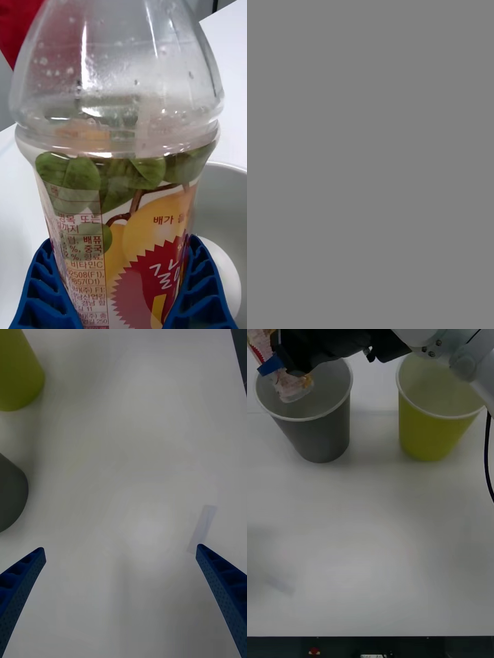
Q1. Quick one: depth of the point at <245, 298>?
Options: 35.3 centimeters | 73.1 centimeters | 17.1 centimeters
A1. 35.3 centimeters

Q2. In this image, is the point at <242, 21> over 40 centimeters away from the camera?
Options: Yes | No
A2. Yes

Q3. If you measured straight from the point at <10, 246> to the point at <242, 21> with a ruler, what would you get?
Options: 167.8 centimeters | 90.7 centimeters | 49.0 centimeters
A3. 90.7 centimeters

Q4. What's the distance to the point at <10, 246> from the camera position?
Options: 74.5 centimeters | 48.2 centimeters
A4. 48.2 centimeters

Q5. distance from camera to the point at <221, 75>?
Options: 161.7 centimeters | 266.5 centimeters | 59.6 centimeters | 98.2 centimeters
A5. 59.6 centimeters

